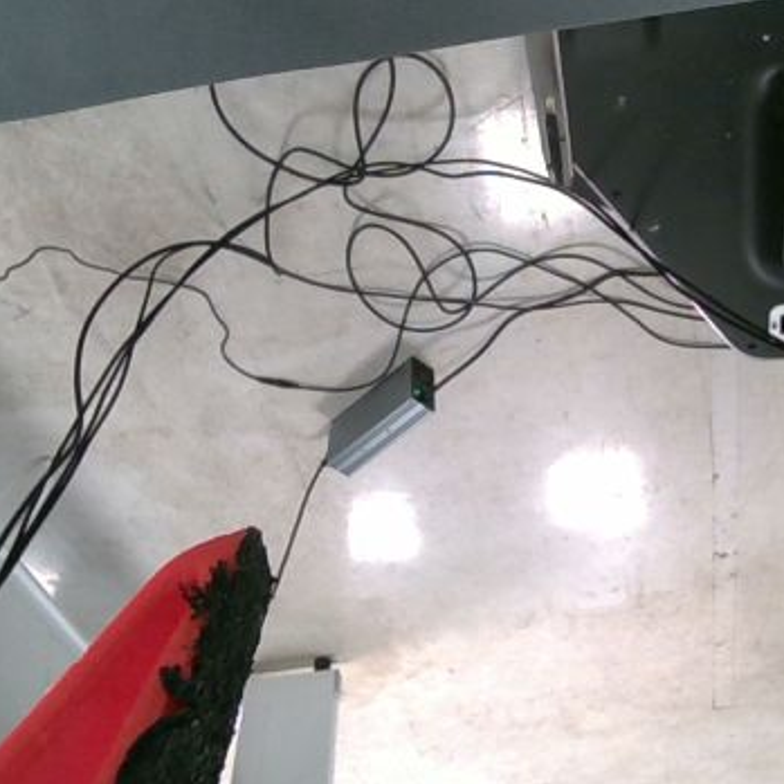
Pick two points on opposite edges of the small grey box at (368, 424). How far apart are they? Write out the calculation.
True span ≈ 22.4 cm
Edge pixels: (326, 458), (432, 374)
Span in the image = √((432 - 326)² + (458 - 374)²) = 135 px
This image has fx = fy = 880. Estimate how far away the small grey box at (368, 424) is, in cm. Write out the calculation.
Distance from the camera = focal length × true span / span in the image = 880 × 22.4 / 135 = 146.0 cm
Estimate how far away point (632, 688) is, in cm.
224.4
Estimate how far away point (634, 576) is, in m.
1.904
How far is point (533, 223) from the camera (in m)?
1.290
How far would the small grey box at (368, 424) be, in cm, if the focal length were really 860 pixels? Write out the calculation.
Distance from the camera = focal length × true span / span in the image = 860 × 22.4 / 135 = 142.7 cm
